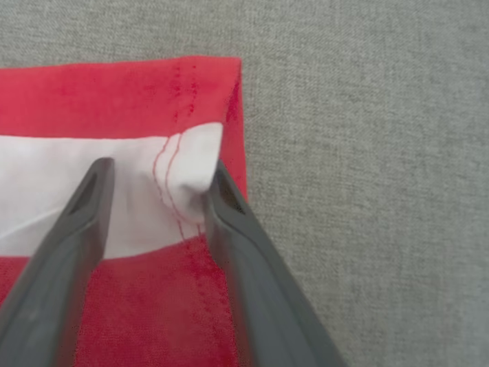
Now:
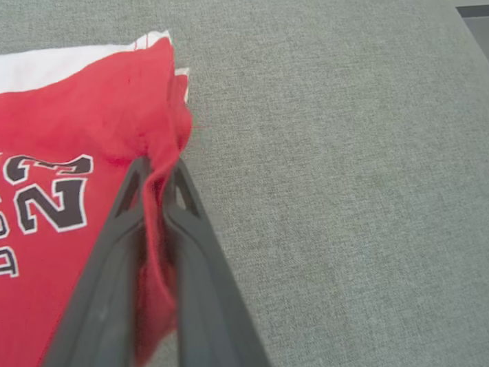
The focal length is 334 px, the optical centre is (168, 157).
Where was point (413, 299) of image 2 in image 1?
out of view
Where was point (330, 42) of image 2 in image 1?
out of view
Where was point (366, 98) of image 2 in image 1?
out of view
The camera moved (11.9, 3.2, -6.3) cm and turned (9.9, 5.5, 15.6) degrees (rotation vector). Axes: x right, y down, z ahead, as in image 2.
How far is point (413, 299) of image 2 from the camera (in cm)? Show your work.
Match in image 1: out of view, so can't triangulate
Estimated depth ≈ 15.6 cm
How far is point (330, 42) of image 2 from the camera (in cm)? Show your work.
Match in image 1: out of view, so can't triangulate
Estimated depth ≈ 20.8 cm
